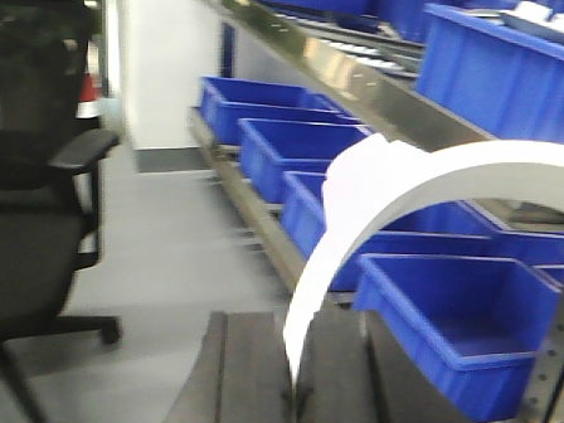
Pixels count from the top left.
| closest to lens, the spot at pixel (157, 117) or the spot at pixel (457, 120) | spot at pixel (457, 120) |
| distance camera to the spot at pixel (160, 10) (feet) | 7.8 |
| straight-line distance the spot at pixel (263, 287) to the spot at pixel (166, 142) (feet) | 3.1 |
| the spot at pixel (555, 53) distance from the spot at pixel (157, 117) (feet) | 6.6 |
| more remote of the spot at pixel (555, 53) and the spot at pixel (244, 87) | spot at pixel (244, 87) |
| farther from camera (the spot at pixel (166, 142) vs the spot at pixel (263, 287)) | spot at pixel (166, 142) |
| measured distance the spot at pixel (457, 120) to the spot at pixel (244, 87) (feet) | 4.9 |
